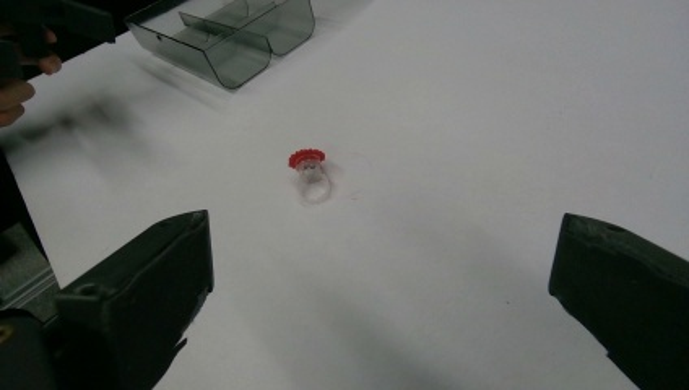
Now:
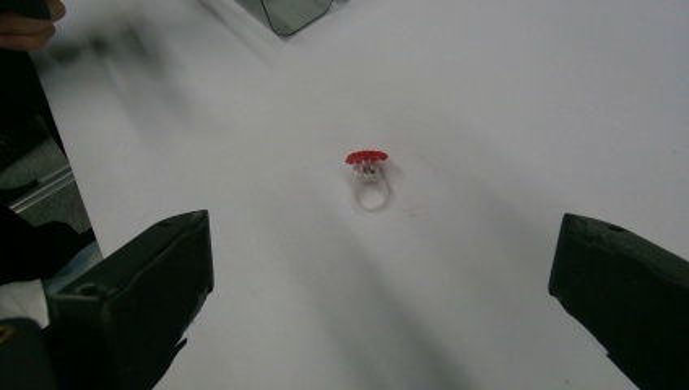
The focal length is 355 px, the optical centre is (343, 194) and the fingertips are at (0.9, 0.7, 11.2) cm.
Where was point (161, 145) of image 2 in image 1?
[124, 186]
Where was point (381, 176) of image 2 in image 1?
[321, 172]
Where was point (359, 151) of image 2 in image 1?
[298, 152]
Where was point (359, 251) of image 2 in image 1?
[308, 237]
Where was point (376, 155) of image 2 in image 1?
[313, 153]
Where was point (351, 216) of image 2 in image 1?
[298, 210]
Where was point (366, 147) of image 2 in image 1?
[304, 148]
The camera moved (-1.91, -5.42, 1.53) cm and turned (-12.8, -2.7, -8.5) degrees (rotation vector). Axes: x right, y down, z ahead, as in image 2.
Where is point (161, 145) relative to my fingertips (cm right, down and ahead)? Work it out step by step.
Same point in image 1: (124, 186)
Lens distortion: small
With the camera's turn undone = (124, 186) rotated by (12.8, 2.7, 8.5) degrees = (148, 74)
Shift in y = 74 − 145 = -71 px
Pixels from centre = 74 − 194 = -120 px
Depth = (focal length × move down − pixels from centre × move ahead) / shift = (355 × (-5.42) − (-120) × 1.53) / (-71) = (-1924.1 − (-183.6)) / (-71) = -1740.5 / (-71) = 24.5 cm
Right of the camera = (x − centre x) × depth / focal length = (161 − 343) × 24.5 / 355 = -12.6 cm
Down from the camera = (y − centre y) × depth / focal length = (145 − 194) × 24.5 / 355 = -3.4 cm
Offset = (right, down, depth) − fingertips = (-12.6, -3.4, 24.5) − (0.9, 0.7, 11.2) = (-13.5, -4.1, 13.3) cm
Between the fingers? no
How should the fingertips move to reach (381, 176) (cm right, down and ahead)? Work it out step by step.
Same point in image 1: (321, 172)
Lens distortion: small
With the camera's turn undone = (321, 172) rotated by (12.8, 2.7, 8.5) degrees = (347, 88)
Shift in y = 88 − 176 = -88 px
Pixels from centre = 88 − 194 = -106 px
Depth = (focal length × move down − pixels from centre × move ahead) / shift = (355 × (-5.42) − (-106) × 1.53) / (-88) = (-1924.1 − (-162.18)) / (-88) = -1761.92 / (-88) = 20.0 cm
Right of the camera = (x − centre x) × depth / focal length = (381 − 343) × 20.0 / 355 = 2.1 cm
Down from the camera = (y − centre y) × depth / focal length = (176 − 194) × 20.0 / 355 = -1.0 cm
Offset = (right, down, depth) − fingertips = (2.1, -1.0, 20.0) − (0.9, 0.7, 11.2) = (1.2, -1.7, 8.8) cm
Between the fingers? no
